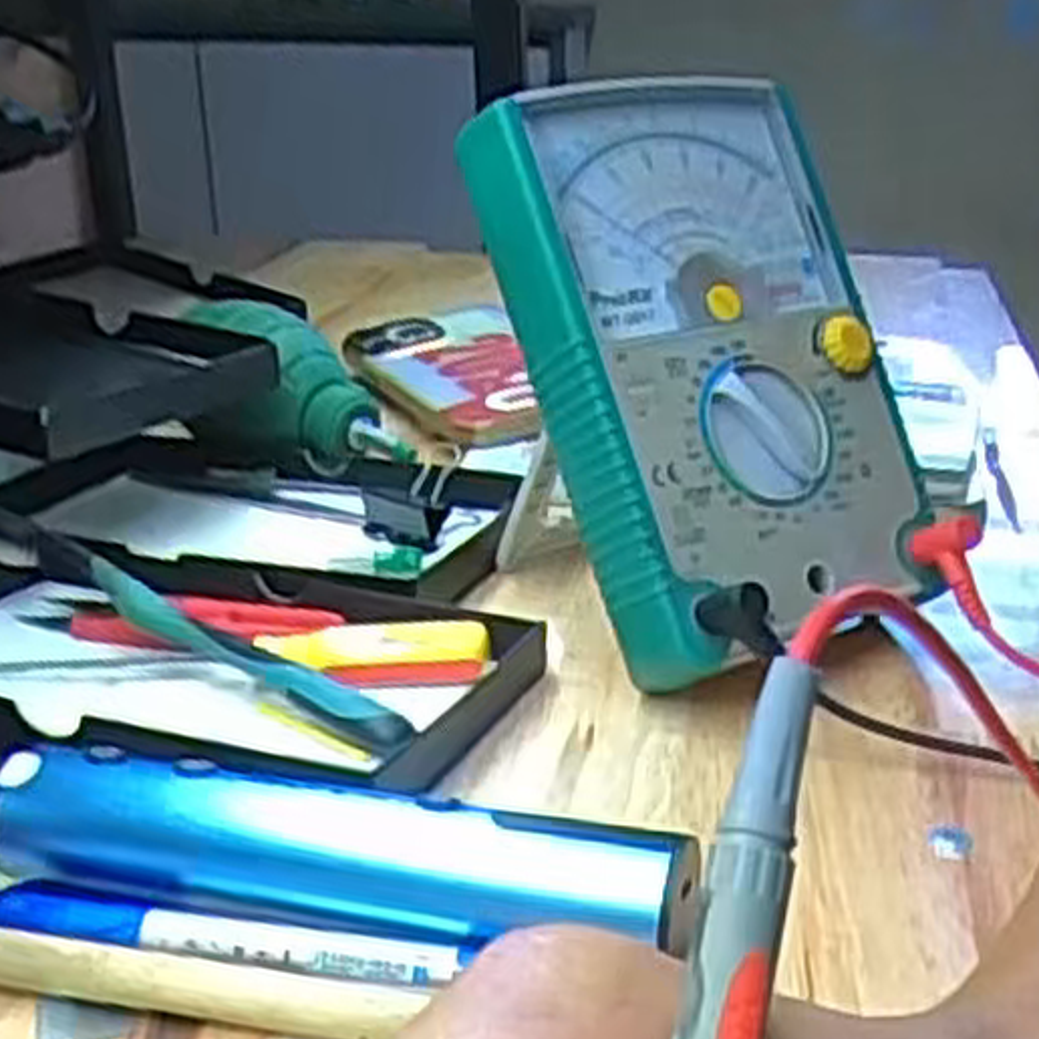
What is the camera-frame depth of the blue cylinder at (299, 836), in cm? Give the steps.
Opposite edges: (0, 802), (692, 908)
Real size across the view ≈ 15.1 cm
Size in the image = sqrt((692 - 0)^2 + (908 - 802)^2) = 700 px
Focal length ≈ 1520 px
Depth = focal length * real size / size in the image = 1520 * 15.1 / 700 = 32.8 cm
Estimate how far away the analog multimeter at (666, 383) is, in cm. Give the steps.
Opposite edges: (530, 88), (728, 670)
Real size across the view ≈ 17.7 cm
Size in the image = sqrt((728 - 530)^2 + (670 - 88)^2) = 615 px
Depth = focal length * real size / size in the image = 1520 * 17.7 / 615 = 43.7 cm
